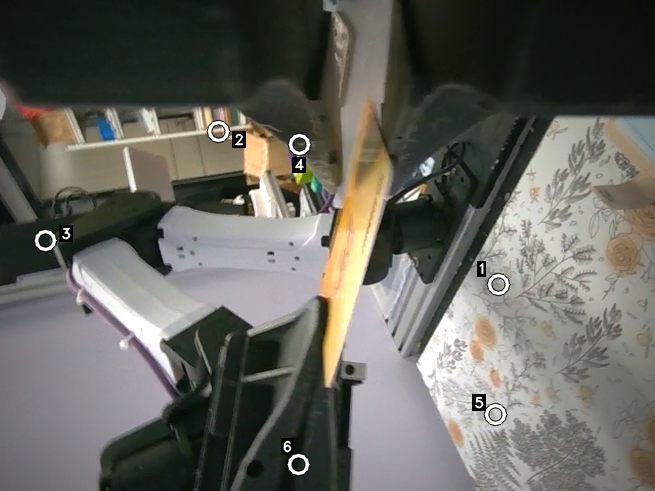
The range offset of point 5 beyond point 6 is 13 inches.
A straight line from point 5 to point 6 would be 16 inches long.
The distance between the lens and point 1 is 18 inches.
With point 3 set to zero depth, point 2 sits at 148 inches.
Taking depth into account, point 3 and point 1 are 35 inches apart.
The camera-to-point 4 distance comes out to 4 inches.
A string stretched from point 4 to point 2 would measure 192 inches.
